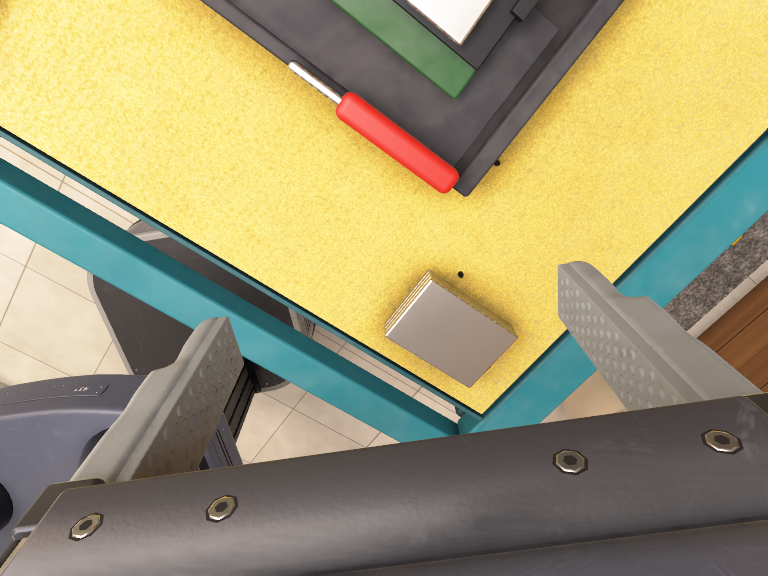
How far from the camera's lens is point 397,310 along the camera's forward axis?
559 millimetres

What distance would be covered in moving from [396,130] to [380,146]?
2.0 cm

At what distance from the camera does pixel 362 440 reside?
167.1 centimetres

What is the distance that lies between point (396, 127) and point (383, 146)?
0.066ft

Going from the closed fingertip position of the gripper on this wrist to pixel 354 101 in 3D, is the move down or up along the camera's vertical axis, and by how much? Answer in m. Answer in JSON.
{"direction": "up", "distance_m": 0.172}

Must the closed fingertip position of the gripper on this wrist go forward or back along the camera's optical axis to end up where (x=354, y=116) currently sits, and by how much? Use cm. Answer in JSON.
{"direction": "forward", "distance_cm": 25.6}

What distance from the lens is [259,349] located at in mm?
597

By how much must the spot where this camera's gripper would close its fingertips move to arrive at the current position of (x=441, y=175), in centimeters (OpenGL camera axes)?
(5.0, 11.4, -27.9)

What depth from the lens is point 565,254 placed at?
1.783 feet

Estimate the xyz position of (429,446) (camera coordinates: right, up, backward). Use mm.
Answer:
(7, -25, -74)

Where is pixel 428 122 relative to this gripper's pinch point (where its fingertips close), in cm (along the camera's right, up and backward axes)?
(3.9, 16.6, -28.6)

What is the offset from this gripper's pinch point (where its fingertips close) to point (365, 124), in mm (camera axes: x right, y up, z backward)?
(-20, 155, -259)

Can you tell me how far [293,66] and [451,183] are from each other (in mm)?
172

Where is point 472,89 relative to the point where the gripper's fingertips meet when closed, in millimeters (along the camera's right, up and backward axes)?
(78, 192, -275)

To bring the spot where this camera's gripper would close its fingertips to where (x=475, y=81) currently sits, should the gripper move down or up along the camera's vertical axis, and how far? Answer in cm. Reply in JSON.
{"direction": "up", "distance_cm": 19.8}

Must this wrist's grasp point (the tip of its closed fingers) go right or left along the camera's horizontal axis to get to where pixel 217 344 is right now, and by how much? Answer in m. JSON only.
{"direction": "left", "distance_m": 0.056}

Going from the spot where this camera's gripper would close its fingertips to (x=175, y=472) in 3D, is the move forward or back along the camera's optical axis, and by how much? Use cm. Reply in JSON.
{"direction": "back", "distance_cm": 4.9}

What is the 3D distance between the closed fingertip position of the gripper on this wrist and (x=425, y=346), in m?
0.399

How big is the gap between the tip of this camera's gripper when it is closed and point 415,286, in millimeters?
390

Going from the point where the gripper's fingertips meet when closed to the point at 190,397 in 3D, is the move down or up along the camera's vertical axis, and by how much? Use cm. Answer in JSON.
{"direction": "down", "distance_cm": 2.0}
